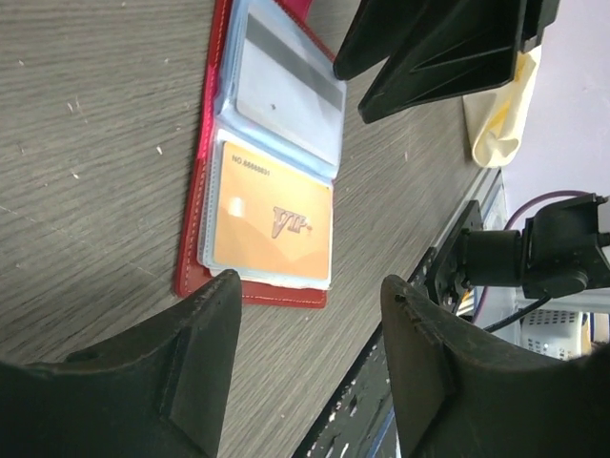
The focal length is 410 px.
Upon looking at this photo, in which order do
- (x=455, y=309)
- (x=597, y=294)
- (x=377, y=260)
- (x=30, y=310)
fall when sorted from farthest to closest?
1. (x=597, y=294)
2. (x=455, y=309)
3. (x=377, y=260)
4. (x=30, y=310)

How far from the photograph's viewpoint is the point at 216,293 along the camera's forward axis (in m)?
0.118

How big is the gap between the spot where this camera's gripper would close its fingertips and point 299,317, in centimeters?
8.8

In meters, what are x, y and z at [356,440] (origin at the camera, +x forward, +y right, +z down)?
(0.276, 0.035, 0.143)

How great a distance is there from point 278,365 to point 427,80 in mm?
169

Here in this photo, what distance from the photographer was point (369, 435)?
0.288 m

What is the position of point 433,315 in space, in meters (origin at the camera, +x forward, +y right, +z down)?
(0.098, 0.031, 0.021)

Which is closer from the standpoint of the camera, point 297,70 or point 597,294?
point 297,70

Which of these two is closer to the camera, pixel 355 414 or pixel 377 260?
pixel 355 414

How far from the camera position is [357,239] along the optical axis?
289 mm

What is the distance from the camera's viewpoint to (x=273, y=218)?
20.1cm

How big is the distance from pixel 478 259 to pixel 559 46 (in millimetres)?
382

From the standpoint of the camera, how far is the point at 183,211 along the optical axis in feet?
0.560

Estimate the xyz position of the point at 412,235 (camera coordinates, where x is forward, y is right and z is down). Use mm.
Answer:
(369, 97, 6)

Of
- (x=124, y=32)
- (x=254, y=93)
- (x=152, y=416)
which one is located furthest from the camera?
(x=254, y=93)

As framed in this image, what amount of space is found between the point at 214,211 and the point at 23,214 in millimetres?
68

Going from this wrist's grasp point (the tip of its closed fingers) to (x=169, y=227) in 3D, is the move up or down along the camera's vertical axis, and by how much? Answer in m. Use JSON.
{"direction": "up", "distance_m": 0.019}

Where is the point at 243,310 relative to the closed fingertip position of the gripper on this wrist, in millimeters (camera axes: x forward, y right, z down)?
(47, -31, 20)

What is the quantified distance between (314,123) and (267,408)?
152 mm

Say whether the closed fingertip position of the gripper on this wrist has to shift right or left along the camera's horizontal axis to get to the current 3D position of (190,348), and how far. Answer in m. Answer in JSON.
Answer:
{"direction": "left", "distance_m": 0.027}

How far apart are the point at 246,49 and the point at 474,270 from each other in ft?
1.151

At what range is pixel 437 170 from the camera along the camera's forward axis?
0.430m

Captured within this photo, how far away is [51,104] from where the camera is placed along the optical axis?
13.1cm

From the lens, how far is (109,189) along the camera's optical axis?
14.6cm

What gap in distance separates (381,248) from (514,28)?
17.4cm

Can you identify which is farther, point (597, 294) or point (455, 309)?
point (597, 294)

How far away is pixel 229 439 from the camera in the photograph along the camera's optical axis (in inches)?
7.32
